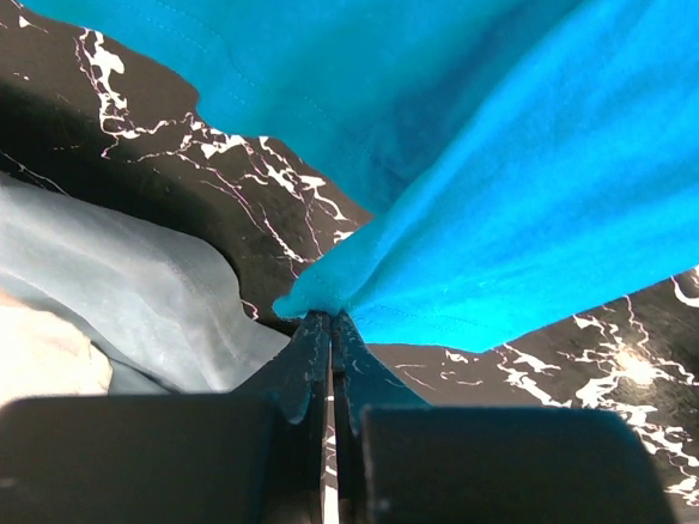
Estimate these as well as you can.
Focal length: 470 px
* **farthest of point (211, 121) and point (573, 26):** point (211, 121)
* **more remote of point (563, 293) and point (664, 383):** point (664, 383)
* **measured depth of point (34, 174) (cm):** 20.7
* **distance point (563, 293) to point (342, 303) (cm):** 10.1
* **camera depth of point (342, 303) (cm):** 14.8
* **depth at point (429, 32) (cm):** 13.8
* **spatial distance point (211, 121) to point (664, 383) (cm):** 24.4
